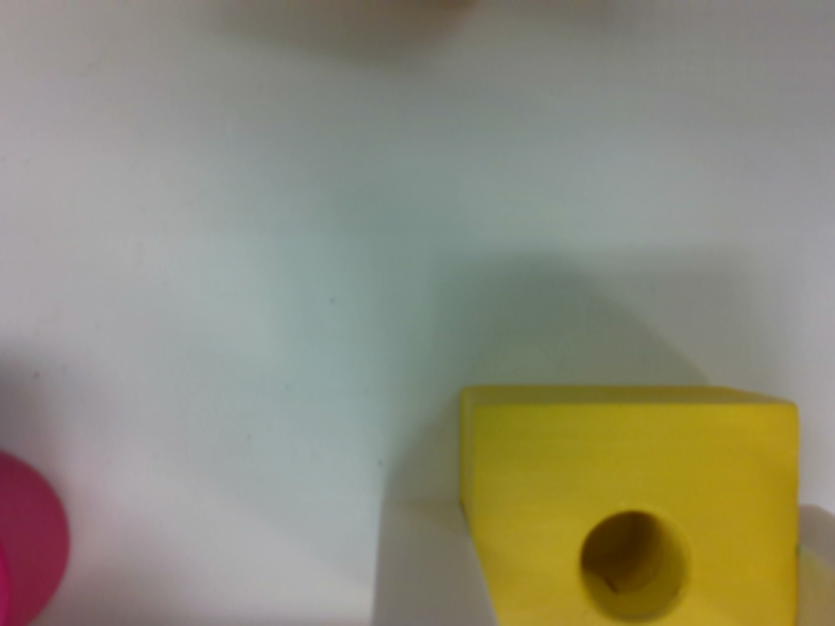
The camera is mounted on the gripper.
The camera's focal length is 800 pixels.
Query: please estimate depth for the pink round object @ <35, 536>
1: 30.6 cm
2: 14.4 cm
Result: 2
